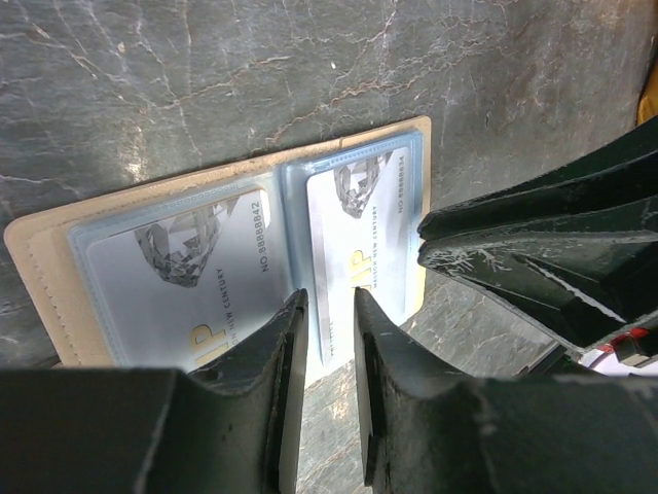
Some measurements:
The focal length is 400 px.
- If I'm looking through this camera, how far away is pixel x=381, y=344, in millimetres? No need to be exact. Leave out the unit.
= 93
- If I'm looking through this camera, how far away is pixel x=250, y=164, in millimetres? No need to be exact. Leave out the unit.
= 129
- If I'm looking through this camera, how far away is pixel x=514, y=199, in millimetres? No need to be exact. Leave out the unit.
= 160
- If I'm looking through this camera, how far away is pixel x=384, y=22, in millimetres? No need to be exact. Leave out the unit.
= 150
